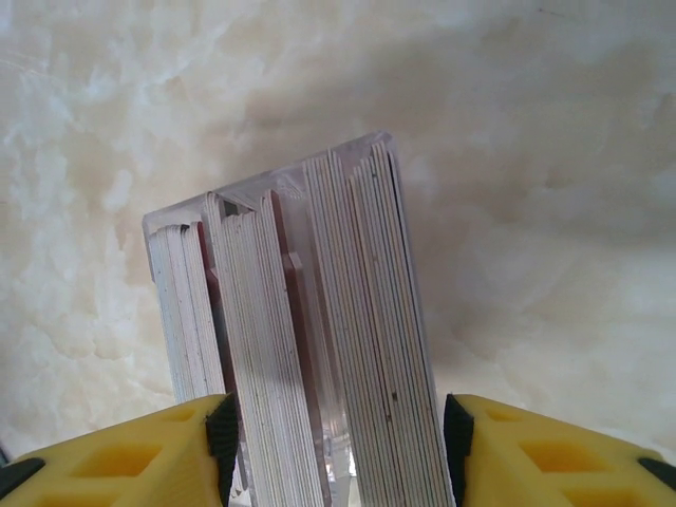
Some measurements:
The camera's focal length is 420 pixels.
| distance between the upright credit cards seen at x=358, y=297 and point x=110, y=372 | 195 millimeters. |
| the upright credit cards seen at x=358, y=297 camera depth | 93 millimeters. |
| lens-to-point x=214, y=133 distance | 189 millimeters. |
